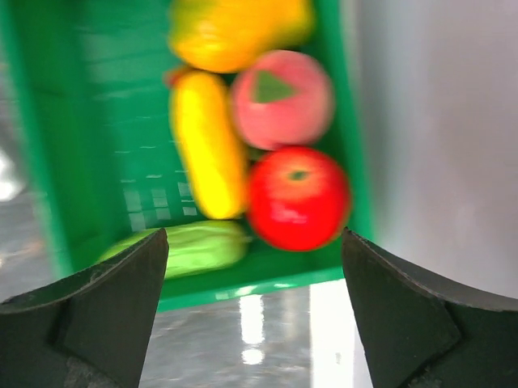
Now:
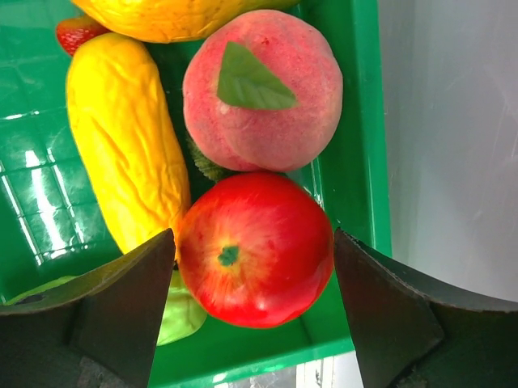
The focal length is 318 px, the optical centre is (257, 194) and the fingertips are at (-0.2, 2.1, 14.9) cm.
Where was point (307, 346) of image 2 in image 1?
[311, 271]
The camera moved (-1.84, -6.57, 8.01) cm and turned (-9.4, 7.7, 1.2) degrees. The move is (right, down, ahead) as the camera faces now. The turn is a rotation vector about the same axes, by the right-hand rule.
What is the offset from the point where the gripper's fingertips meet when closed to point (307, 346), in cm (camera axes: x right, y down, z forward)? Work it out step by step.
Same point in image 1: (311, 271)
Lens distortion: small
Corrected for the turn = (311, 271) rotated by (9.4, -7.7, -1.2) degrees = (268, 216)
Shift in y = 216 - 346 = -130 px
Pixels from centre = 216 - 194 = 22 px
Depth = (focal length × move down - pixels from centre × move ahead) / shift = (318 × (-6.57) - 22 × 8.01) / (-130) = (-2089.26 - 176.22) / (-130) = -2265.48 / (-130) = 17.4 cm
Right of the camera = (x - centre x) × depth / focal length = (307 - 257) × 17.4 / 318 = 2.7 cm
Down from the camera = (y - centre y) × depth / focal length = (346 - 194) × 17.4 / 318 = 8.3 cm
From the fingertips = (right, down, depth) - fingertips = (2.7, 8.3, 17.4) - (-0.2, 2.1, 14.9) = (2.9, 6.2, 2.5) cm
Between the fingers? no
